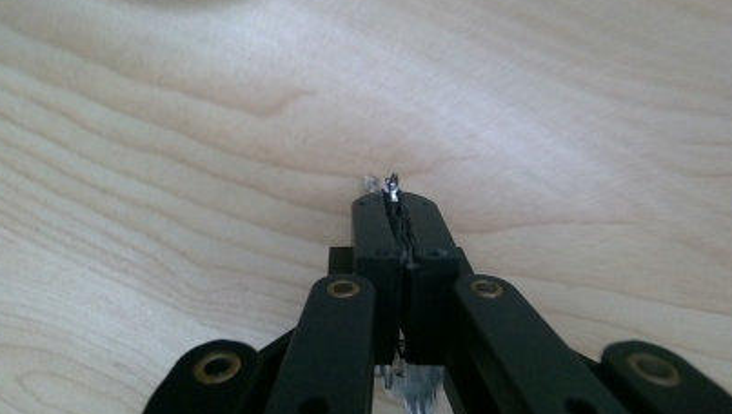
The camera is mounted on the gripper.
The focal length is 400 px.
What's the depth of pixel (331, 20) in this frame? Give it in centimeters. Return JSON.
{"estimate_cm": 12.4}
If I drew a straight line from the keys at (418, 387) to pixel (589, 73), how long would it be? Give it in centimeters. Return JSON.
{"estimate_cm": 10.8}
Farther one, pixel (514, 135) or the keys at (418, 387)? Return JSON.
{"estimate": "pixel (514, 135)"}
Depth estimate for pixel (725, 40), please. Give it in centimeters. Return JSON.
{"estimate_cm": 12.4}
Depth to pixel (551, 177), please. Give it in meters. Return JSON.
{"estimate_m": 0.127}
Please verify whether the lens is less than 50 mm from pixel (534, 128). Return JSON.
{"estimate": false}
